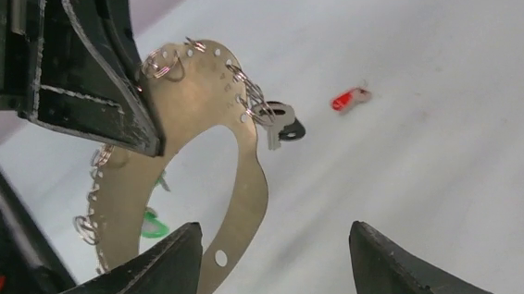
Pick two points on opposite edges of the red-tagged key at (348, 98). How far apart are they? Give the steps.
Real span ≈ 5.3 cm
Endpoints: (331, 106), (368, 91)
Span in the image = √((368 - 331)² + (106 - 91)²) = 40 px
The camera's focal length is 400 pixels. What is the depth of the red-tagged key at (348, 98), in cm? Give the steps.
Distance = focal length · real span / span in the image = 400 · 5.3 / 40 = 53.0 cm
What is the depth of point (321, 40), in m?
0.609
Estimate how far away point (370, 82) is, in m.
0.535
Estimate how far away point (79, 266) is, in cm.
49.4
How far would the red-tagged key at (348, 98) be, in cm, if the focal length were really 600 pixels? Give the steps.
Distance = focal length · real span / span in the image = 600 · 5.3 / 40 = 79.5 cm
